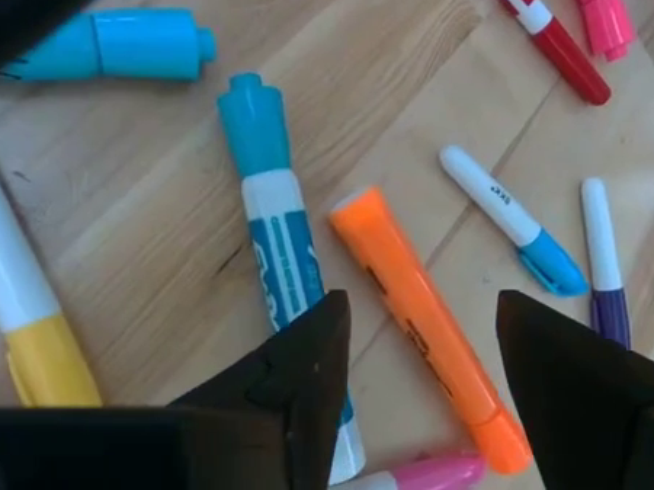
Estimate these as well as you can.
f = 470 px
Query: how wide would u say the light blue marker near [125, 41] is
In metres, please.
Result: Maybe 0.016 m.
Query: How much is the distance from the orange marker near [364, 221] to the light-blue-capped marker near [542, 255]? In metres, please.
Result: It comes to 0.083 m.
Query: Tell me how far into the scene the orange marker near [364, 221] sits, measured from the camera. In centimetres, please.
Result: 14.9 cm from the camera.
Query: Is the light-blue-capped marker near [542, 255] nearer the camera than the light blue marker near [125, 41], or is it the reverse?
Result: It's the light blue marker.
